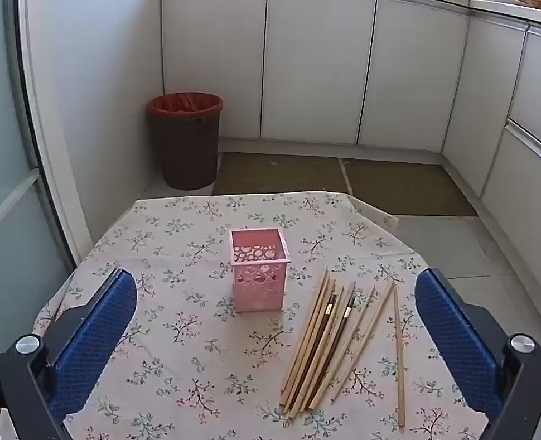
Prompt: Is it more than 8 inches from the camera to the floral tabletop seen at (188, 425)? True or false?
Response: true

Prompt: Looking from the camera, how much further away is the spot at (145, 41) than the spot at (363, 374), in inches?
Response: 23.0 inches

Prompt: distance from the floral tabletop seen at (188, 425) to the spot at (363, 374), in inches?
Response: 9.0 inches

